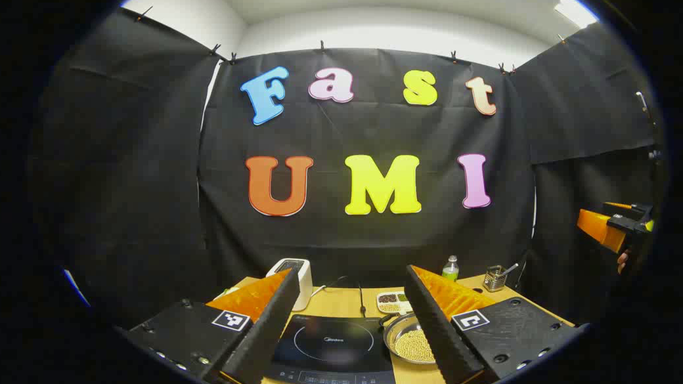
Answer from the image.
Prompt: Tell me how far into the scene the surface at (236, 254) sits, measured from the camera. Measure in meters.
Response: 0.890 meters.

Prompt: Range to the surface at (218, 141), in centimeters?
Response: 89.2 centimeters.

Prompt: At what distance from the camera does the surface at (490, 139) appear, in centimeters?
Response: 80.6 centimeters.

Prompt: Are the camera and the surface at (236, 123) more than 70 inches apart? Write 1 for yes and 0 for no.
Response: 0

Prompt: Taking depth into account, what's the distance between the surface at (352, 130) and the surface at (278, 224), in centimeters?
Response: 57.2 centimeters.

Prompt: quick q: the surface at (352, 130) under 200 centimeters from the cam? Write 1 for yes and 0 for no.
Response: 1

